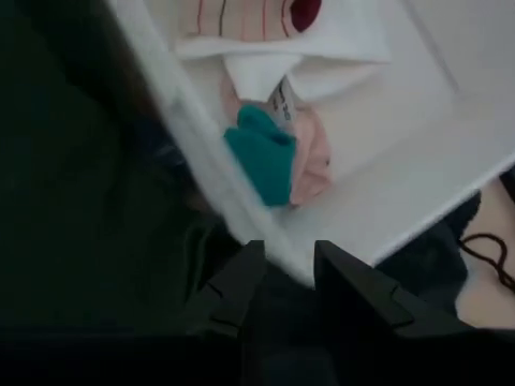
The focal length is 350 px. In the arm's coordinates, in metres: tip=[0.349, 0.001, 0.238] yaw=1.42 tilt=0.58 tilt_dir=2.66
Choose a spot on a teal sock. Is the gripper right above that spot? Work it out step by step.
Teal sock: pixel (265, 161)
Spot straight below the gripper: (217, 258)
Offset right in the picture ≈ 0.039 m
Offset up in the picture ≈ 0.088 m
Picture right, in the arm's axes = (cos(yaw), sin(yaw)) = (cos(1.42), sin(1.42)) = (0.150, 0.989)
Picture up, in the arm's axes = (-sin(yaw), cos(yaw)) = (-0.989, 0.150)
Move = offset right × picture right + offset up × picture up = 0.039 × (0.150, 0.989) + 0.088 × (-0.989, 0.150) = (-0.081, 0.052) m
New position = tip + move = (0.349, 0.001) + (-0.081, 0.052) = (0.268, 0.053) m
Distance to move = √((-0.081)² + 0.052²) = 0.096 m
Lined up (within 0.02 m)? 0.096 ≥ 0.02, so no
